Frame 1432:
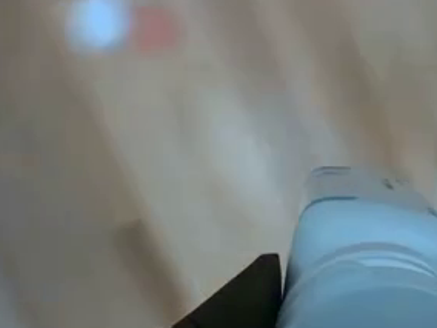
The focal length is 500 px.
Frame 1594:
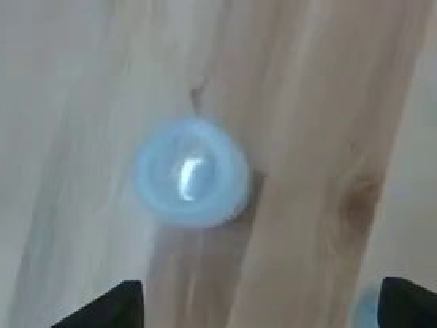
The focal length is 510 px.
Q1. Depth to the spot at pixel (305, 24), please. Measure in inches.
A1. 8 in

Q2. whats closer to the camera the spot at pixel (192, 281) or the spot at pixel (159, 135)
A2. the spot at pixel (159, 135)

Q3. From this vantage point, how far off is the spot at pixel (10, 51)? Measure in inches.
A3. 9 in

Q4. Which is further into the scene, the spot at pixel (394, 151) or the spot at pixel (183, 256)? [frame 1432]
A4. the spot at pixel (183, 256)

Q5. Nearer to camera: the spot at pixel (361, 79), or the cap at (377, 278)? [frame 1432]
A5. the cap at (377, 278)

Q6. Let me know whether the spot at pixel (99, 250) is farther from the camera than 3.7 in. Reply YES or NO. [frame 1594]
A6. YES

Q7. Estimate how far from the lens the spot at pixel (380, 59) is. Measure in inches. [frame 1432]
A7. 11 in

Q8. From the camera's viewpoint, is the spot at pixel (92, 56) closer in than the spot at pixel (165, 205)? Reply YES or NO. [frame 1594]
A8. NO

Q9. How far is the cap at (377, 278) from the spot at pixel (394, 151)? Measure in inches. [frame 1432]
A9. 9 in

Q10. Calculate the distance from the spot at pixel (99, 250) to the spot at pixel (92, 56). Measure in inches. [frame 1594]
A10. 3 in

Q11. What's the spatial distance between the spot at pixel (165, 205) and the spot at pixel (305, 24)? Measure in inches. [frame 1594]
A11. 4 in

